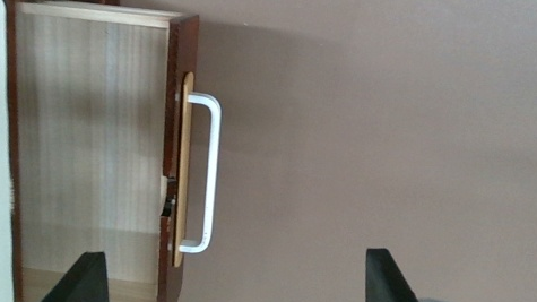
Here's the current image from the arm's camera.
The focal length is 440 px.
Estimate the straight-line distance from the gripper tips to the drawer at (x=87, y=136). Reply in plain English. Answer: It measures 347 millimeters.
